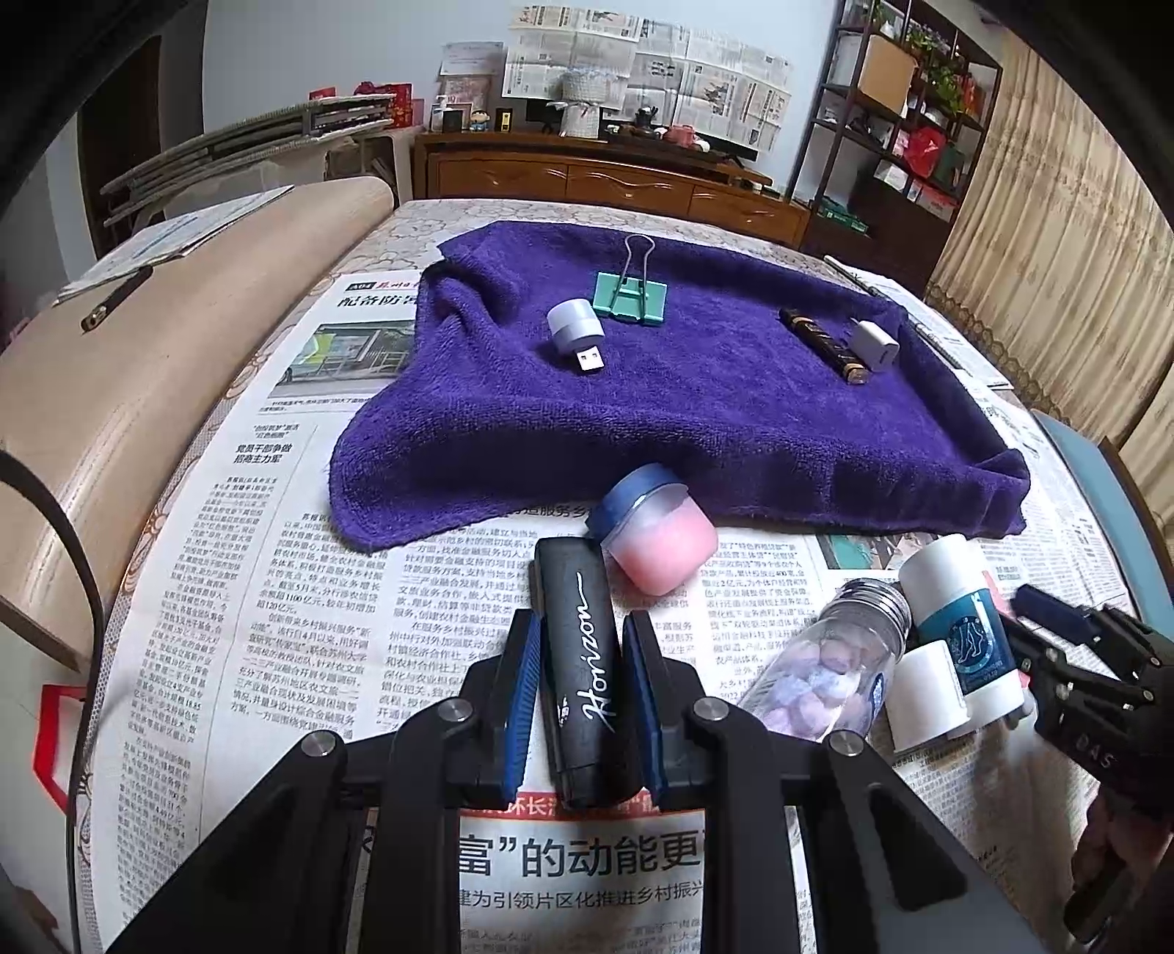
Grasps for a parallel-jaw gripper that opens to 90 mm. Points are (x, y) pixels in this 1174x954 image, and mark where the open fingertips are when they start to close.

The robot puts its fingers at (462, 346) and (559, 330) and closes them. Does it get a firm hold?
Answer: No

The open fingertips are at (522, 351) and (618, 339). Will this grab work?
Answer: Yes

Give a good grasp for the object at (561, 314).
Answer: [[532, 352], [613, 341]]

